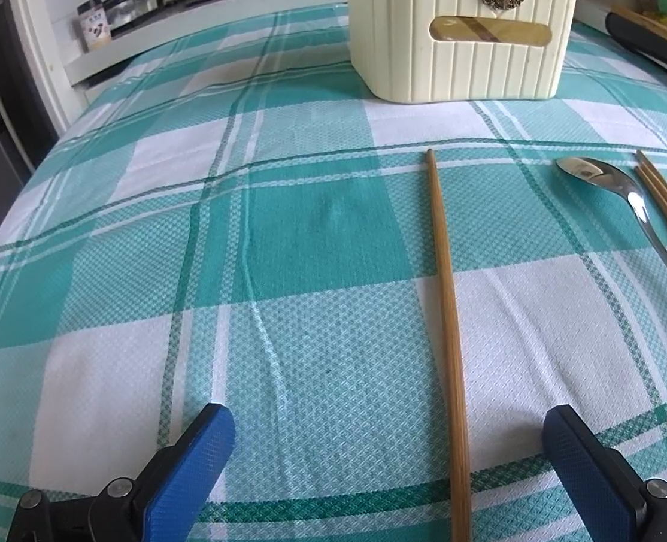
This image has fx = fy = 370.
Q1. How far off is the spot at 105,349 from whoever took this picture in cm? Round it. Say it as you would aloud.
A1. Fourteen centimetres

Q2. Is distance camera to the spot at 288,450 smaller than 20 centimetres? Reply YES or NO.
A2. YES

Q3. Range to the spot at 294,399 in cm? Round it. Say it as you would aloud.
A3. Twelve centimetres

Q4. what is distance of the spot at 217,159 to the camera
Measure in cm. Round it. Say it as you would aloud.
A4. Twenty-two centimetres

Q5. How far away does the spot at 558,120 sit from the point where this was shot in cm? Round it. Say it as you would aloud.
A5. Twenty-two centimetres

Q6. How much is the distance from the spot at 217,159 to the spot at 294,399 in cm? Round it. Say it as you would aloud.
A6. Seventeen centimetres

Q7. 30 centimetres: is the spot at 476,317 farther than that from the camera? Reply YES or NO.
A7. NO

